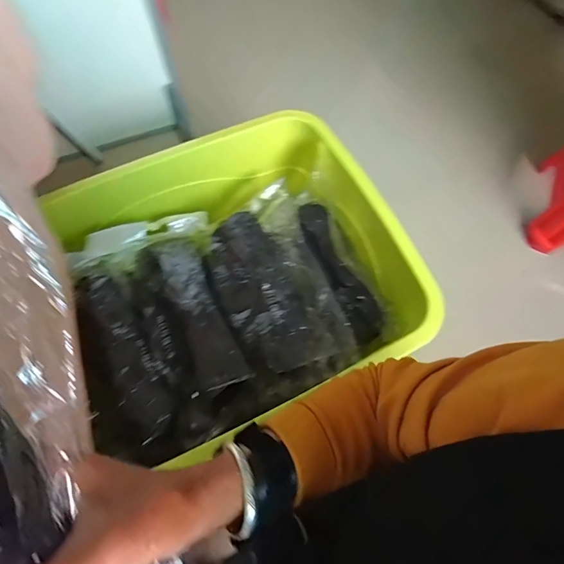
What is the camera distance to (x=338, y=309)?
0.695m

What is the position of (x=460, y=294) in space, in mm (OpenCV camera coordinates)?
(849, 59, 1804)

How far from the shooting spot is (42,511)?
174 mm

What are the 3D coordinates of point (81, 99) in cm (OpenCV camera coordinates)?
(-56.7, -51.4, 107.4)

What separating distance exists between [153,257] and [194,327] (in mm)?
181

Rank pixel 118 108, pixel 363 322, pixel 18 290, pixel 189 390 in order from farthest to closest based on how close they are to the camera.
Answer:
pixel 118 108, pixel 363 322, pixel 189 390, pixel 18 290

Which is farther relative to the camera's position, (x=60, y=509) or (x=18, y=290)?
(x=18, y=290)

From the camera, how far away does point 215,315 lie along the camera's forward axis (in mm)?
650

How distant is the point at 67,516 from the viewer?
18.7 cm

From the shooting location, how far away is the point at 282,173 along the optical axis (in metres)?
0.895

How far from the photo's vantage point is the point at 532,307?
1.639 m

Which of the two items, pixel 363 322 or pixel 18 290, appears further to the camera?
pixel 363 322

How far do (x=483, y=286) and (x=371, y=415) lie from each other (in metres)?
1.642

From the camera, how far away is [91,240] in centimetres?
73.3

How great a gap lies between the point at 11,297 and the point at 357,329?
24.55 inches

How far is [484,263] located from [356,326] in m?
1.220

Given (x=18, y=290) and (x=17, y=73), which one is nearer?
(x=18, y=290)

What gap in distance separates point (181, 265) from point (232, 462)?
508 mm

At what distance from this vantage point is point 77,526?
189 millimetres

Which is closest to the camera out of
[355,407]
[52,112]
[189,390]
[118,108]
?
[355,407]

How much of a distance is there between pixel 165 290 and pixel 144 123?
80.6 cm

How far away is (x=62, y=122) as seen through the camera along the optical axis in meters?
1.092

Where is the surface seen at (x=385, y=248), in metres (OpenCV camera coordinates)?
(0.208, -0.068, 0.767)
